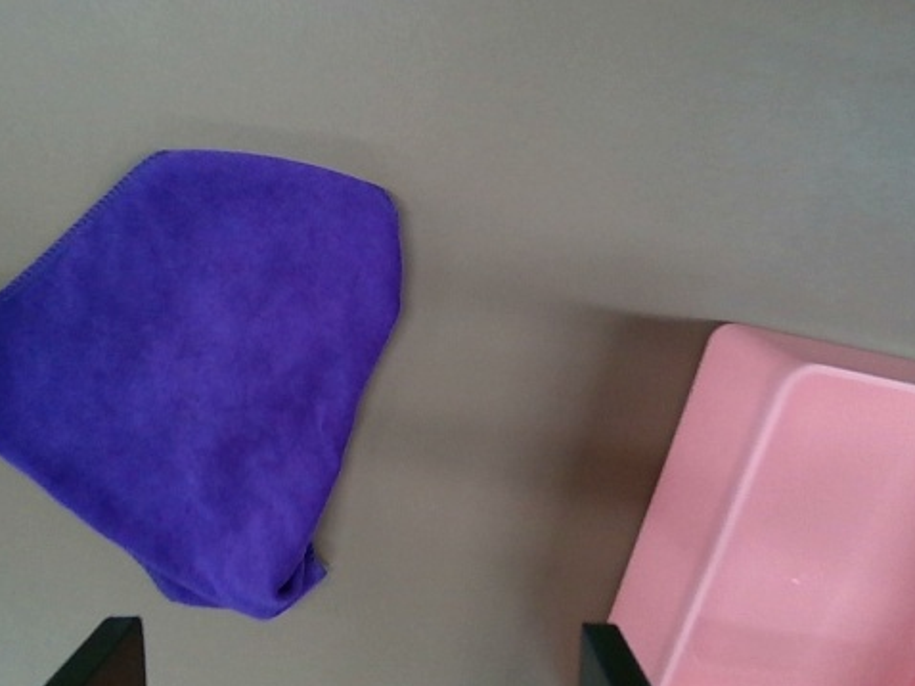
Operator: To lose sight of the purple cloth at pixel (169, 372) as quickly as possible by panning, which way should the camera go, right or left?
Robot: right
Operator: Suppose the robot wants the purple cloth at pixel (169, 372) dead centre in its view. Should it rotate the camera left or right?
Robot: left
